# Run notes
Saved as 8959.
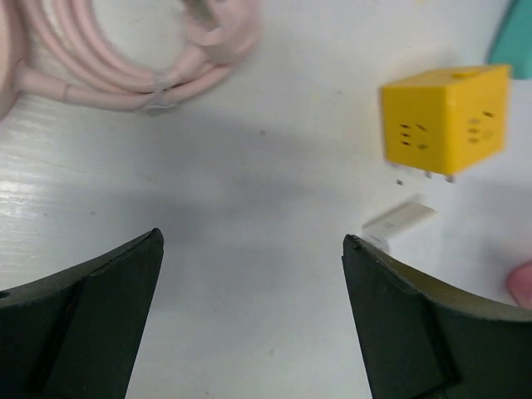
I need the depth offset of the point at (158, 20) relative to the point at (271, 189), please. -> -58mm
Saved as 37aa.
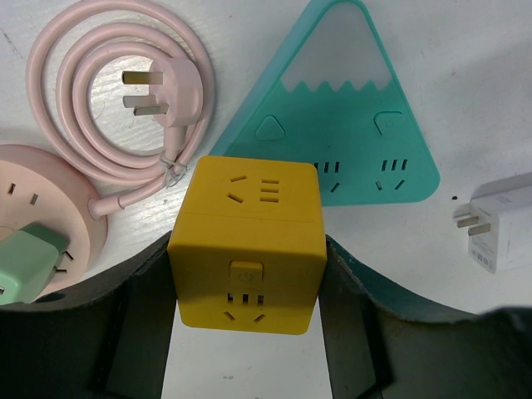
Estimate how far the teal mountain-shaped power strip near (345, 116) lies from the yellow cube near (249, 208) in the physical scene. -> 81mm
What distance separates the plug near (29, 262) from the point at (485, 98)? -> 296mm
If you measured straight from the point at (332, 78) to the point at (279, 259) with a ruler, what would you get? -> 98mm
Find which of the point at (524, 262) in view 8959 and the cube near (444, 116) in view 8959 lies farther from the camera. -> the point at (524, 262) in view 8959
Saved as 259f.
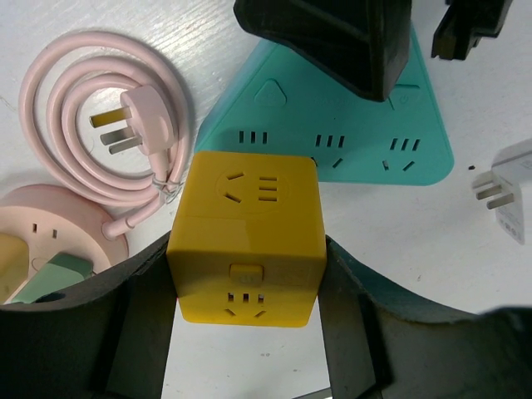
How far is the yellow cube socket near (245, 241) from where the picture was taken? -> 119mm
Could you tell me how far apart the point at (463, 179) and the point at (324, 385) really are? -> 258mm
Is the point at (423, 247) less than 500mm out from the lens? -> yep
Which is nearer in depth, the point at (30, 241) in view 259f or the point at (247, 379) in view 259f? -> the point at (30, 241) in view 259f
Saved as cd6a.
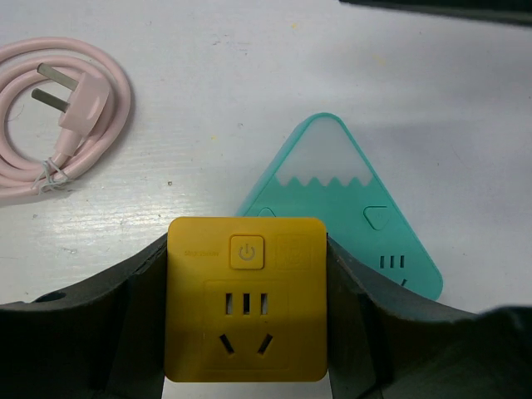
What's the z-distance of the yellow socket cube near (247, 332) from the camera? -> 113mm
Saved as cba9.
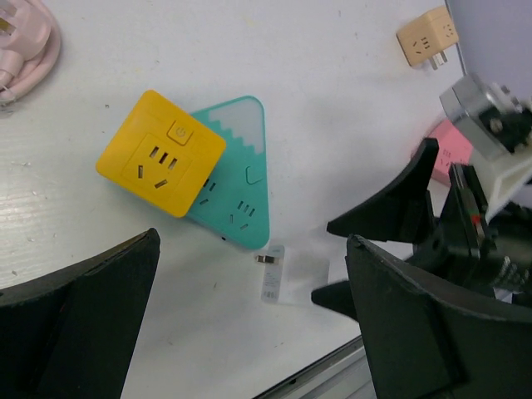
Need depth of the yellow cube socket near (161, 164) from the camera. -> 196mm
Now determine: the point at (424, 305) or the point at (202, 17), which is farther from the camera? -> the point at (202, 17)
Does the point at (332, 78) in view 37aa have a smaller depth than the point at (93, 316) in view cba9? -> nope
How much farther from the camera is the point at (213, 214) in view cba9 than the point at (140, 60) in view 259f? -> 85mm
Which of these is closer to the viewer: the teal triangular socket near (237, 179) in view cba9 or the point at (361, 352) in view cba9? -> the teal triangular socket near (237, 179) in view cba9
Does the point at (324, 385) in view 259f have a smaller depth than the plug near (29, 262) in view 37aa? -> nope
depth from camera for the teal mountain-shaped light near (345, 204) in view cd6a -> 183mm
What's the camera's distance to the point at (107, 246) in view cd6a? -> 209mm
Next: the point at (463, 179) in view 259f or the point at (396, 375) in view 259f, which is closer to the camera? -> the point at (396, 375) in view 259f
